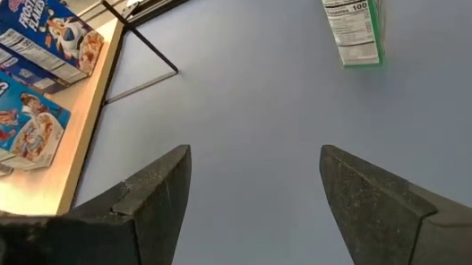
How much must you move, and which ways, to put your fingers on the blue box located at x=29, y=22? left by 23.8 cm, up by 3.4 cm and forward by 23.9 cm
